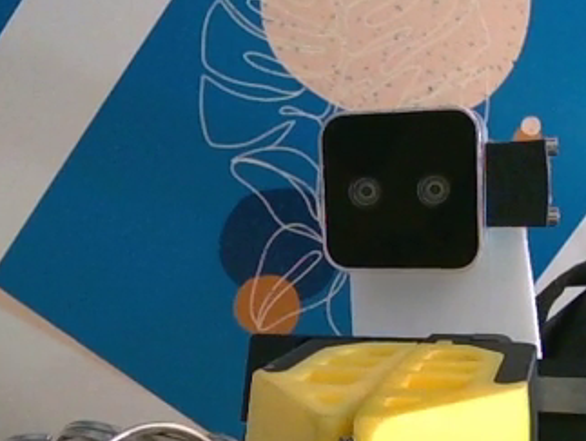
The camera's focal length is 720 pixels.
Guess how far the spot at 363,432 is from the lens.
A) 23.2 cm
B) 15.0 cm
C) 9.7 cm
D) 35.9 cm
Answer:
C
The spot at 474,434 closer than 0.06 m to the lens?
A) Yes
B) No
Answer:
B
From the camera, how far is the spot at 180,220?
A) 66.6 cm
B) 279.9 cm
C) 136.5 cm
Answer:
A
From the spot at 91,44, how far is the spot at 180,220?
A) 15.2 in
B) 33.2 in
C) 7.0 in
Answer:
C
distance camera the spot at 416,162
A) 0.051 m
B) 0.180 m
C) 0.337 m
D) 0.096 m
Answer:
B
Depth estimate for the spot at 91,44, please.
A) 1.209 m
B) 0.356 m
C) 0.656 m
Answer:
C
